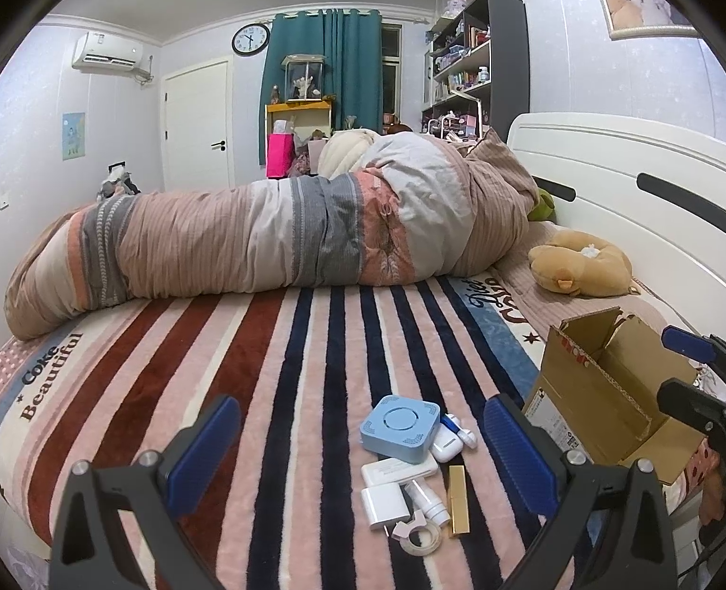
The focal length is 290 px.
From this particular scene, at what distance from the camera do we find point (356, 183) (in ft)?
2.11

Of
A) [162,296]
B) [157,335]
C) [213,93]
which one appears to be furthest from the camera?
[213,93]

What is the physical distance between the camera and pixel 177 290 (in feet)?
1.88

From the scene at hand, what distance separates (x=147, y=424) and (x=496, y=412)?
1.418 feet

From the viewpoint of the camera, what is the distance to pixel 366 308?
2.030 feet

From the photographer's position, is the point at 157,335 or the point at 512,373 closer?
the point at 512,373

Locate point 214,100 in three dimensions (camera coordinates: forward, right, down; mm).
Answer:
(2297, -1581, -2115)

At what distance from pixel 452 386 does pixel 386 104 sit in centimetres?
302.4

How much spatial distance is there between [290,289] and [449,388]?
1.416 feet

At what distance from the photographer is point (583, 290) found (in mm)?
497

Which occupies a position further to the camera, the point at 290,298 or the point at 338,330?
the point at 290,298

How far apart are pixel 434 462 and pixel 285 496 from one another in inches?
6.77

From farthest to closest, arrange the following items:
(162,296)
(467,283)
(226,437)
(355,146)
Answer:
1. (355,146)
2. (467,283)
3. (162,296)
4. (226,437)

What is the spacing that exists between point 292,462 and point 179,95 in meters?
3.66

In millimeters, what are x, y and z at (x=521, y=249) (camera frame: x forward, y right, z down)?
(731, 448, -133)

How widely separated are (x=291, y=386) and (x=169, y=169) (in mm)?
3440

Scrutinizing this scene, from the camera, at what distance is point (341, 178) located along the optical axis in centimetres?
67.1

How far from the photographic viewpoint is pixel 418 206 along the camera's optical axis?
0.59 meters

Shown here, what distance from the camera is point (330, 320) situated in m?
0.57

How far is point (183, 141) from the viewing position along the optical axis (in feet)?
8.07

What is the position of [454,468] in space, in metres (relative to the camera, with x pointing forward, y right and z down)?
(0.277, 0.105, 0.197)

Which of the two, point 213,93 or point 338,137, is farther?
point 213,93

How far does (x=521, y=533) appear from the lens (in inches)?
7.70
